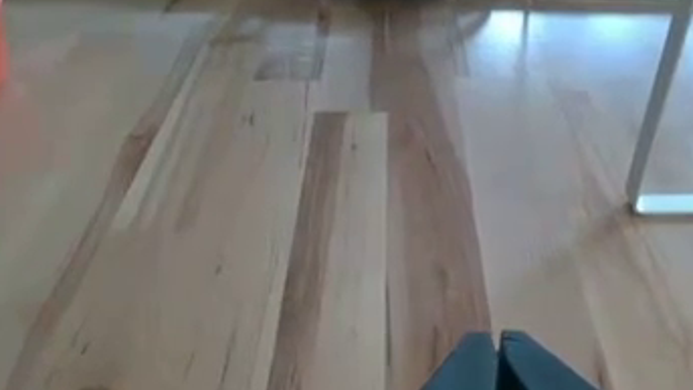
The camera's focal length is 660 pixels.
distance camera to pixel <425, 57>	0.47 m
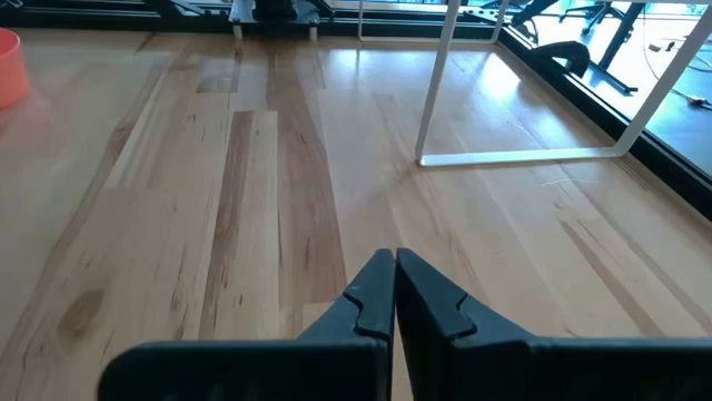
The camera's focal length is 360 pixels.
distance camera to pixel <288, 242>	0.26 m
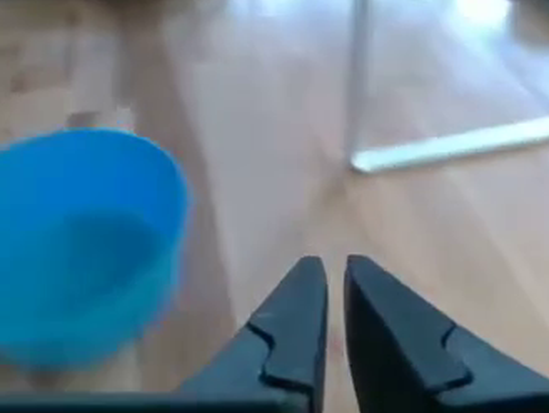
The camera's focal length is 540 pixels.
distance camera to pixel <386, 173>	0.31 m
